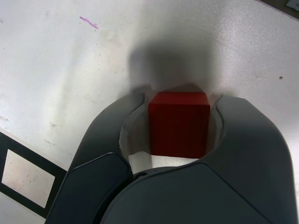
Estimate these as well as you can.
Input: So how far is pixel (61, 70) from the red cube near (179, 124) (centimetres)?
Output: Roughly 12.8 centimetres in a straight line.
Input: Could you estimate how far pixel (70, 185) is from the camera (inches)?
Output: Estimated at 2.5 inches.
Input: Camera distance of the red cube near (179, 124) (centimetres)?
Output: It's roughly 12.1 centimetres from the lens.
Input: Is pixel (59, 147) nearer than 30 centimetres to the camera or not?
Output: yes
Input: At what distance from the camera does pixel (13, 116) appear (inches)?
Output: Its depth is about 8.2 inches.
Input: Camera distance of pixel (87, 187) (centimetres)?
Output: Estimated at 6.3 centimetres.
